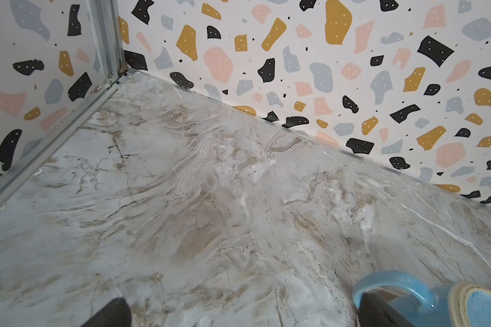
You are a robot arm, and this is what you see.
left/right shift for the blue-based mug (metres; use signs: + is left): -0.183
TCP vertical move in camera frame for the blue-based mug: down
